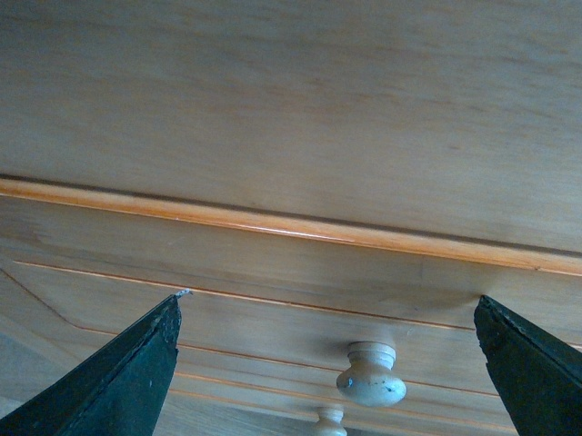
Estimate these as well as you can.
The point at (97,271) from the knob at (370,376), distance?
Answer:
4.0 in.
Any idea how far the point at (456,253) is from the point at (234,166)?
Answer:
2.2 in.
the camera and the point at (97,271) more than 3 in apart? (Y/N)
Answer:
Y.
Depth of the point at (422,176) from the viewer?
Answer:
2.7 in.
